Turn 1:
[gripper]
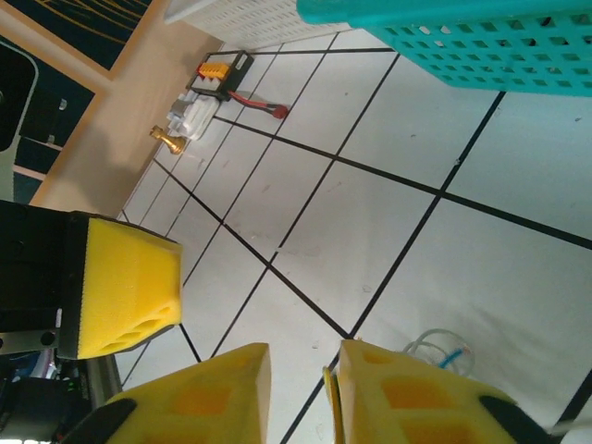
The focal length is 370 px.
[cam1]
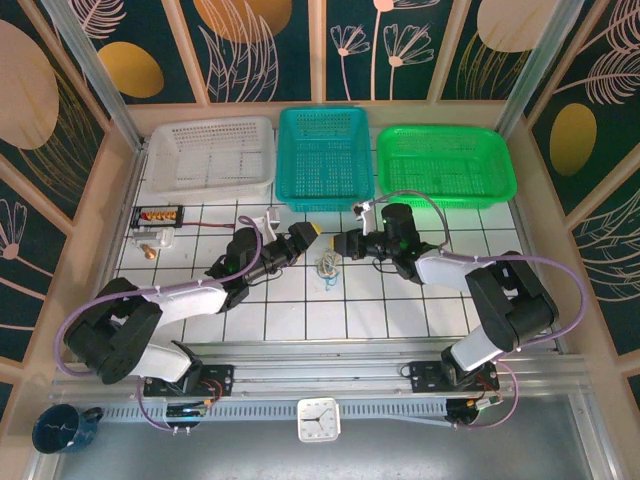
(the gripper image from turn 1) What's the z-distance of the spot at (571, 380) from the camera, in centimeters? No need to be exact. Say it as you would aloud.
fourteen centimetres
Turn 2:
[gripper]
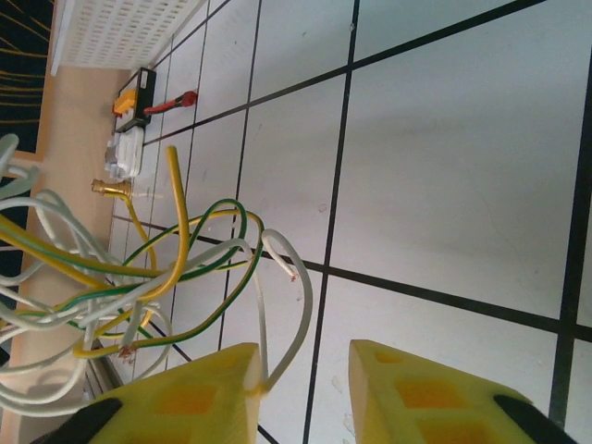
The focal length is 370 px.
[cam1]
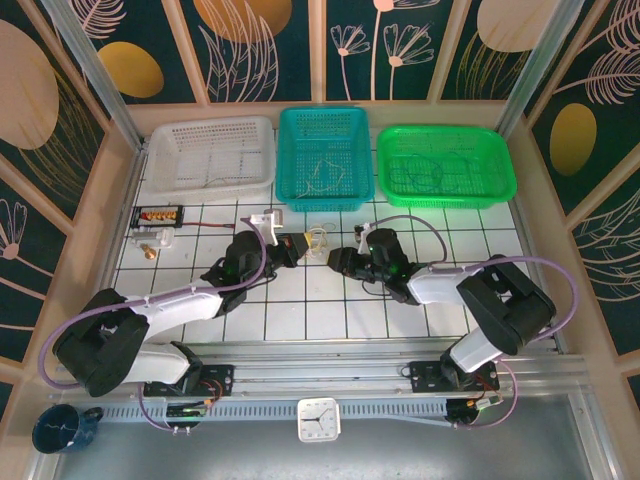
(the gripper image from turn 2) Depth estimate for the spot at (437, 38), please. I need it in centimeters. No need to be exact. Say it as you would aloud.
fourteen centimetres
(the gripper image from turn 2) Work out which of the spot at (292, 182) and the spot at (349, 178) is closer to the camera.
the spot at (349, 178)
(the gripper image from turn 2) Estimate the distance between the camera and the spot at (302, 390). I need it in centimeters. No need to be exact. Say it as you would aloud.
nineteen centimetres
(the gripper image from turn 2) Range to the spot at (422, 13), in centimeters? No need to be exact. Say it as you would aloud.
fifteen centimetres
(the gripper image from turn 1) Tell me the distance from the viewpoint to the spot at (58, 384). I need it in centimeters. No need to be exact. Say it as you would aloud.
forty centimetres
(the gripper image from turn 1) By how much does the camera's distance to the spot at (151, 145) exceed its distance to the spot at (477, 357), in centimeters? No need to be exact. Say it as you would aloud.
fifty centimetres
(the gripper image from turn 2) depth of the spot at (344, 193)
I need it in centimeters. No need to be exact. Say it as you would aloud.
seventeen centimetres
